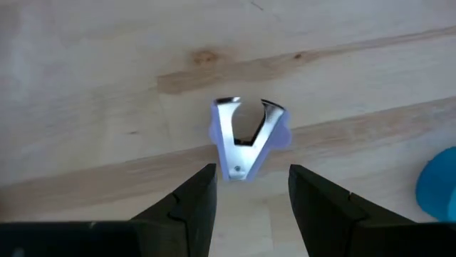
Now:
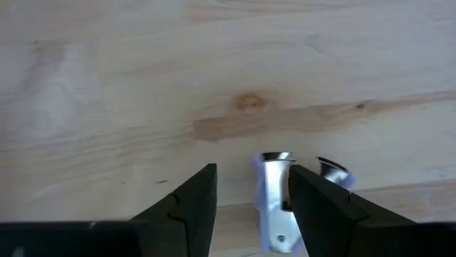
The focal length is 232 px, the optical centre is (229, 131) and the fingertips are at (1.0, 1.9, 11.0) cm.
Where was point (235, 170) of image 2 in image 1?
[195, 118]
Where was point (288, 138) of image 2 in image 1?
[239, 86]
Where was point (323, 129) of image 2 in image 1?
[267, 78]
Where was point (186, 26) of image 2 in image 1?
out of view
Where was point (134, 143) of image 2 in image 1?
[103, 101]
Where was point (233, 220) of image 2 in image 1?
[197, 160]
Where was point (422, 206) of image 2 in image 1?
[346, 136]
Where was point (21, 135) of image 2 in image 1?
out of view
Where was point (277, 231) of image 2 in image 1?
[233, 163]
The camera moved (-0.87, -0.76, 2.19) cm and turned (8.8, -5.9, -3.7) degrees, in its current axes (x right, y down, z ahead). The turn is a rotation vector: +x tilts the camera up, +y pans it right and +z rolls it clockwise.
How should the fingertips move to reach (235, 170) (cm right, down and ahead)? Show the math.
Match in image 1: (195, 118)
Lens distortion: small
Corrected for the turn = (195, 118) rotated by (-8.8, 5.9, 3.7) degrees = (219, 152)
Shift in y = 152 - 170 = -18 px
Pixels from centre = 152 - 131 = 21 px
Depth = (focal length * move down - pixels from centre * move ahead) / shift = (232 * (-0.76) - 21 * 2.19) / (-18) = (-176.32 - 45.99) / (-18) = -222.31 / (-18) = 12.4 cm
Right of the camera = (x - centre x) * depth / focal length = (235 - 229) * 12.4 / 232 = 0.3 cm
Down from the camera = (y - centre y) * depth / focal length = (170 - 131) * 12.4 / 232 = 2.1 cm
From the fingertips = (right, down, depth) - fingertips = (0.3, 2.1, 12.4) - (1.0, 1.9, 11.0) = (-0.7, 0.2, 1.4) cm
Between the fingers? maybe
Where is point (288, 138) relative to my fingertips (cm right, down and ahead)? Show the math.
Match in image 1: (239, 86)
Lens distortion: small
Corrected for the turn = (239, 86) rotated by (-8.8, 5.9, 3.7) degrees = (265, 123)
Shift in x = 265 - 288 = -23 px
Pixels from centre = 265 - 229 = 36 px
Depth = (focal length * move right - pixels from centre * move ahead) / shift = (232 * (-0.87) - 36 * 2.19) / (-23) = (-201.84 - 78.84) / (-23) = -280.68 / (-23) = 12.2 cm
Right of the camera = (x - centre x) * depth / focal length = (288 - 229) * 12.2 / 232 = 3.1 cm
Down from the camera = (y - centre y) * depth / focal length = (138 - 131) * 12.2 / 232 = 0.4 cm
From the fingertips = (right, down, depth) - fingertips = (3.1, 0.4, 12.2) - (1.0, 1.9, 11.0) = (2.1, -1.5, 1.2) cm
Between the fingers? no
